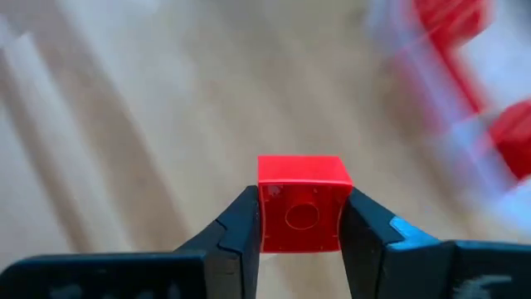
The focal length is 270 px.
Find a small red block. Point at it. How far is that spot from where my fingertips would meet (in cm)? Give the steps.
Where the fingertips would meet: pixel (297, 196), depth: about 10.9 cm
Small red block: pixel (300, 203), depth: about 9.1 cm
Forward = object depth - fingertip depth = 9.1 - 10.9 = -1.8 cm
Right of the fingertips: about -0.1 cm
Down from the fingertips: about -0.1 cm
Total distance = sqrt(forward^2 + right^2 + down^2) = sqrt((-1.8)^2 + (-0.1)^2 + (-0.1)^2) = 1.8 cm
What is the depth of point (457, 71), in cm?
20.4
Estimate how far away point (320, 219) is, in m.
0.09
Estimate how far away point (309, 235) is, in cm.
9.5
